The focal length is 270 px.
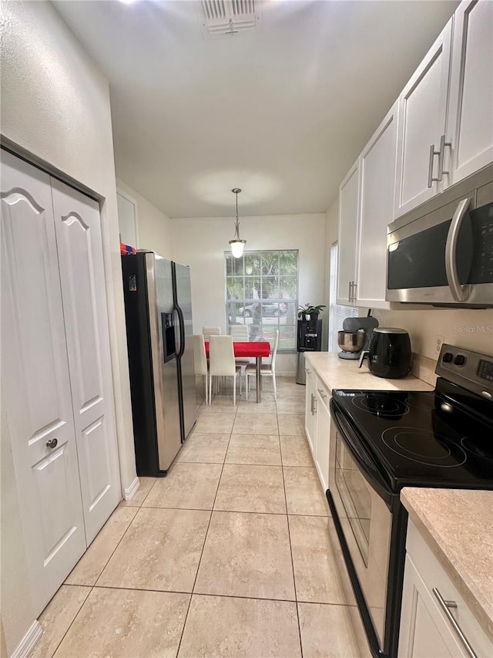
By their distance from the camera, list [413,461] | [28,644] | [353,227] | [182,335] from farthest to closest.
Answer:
[182,335], [353,227], [28,644], [413,461]

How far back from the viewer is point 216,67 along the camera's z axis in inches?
65.1

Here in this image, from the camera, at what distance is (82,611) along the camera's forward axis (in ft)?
4.20

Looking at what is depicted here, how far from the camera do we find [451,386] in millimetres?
1347

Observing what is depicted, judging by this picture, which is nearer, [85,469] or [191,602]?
[191,602]

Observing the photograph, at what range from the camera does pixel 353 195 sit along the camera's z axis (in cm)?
210

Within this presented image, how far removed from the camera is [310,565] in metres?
1.49

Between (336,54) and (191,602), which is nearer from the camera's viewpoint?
(191,602)

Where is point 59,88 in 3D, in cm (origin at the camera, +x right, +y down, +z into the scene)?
(-95, -122, 138)

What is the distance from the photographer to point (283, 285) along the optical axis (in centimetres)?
488

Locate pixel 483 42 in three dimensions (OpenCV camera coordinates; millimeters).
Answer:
(759, -919, 870)

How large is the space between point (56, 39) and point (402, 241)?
1970 mm

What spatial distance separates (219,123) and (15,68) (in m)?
1.42

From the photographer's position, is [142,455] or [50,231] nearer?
[50,231]

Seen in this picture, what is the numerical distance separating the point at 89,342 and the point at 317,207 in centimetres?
394

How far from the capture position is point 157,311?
2088mm

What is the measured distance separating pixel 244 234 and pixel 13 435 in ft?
14.2

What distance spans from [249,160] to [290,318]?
2759 mm

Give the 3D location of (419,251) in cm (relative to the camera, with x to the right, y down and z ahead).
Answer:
(73, -33, 114)

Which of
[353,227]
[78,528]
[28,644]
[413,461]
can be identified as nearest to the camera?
[413,461]

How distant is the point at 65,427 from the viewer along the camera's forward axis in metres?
1.42

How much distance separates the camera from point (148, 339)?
207 centimetres

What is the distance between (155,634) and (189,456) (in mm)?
1369
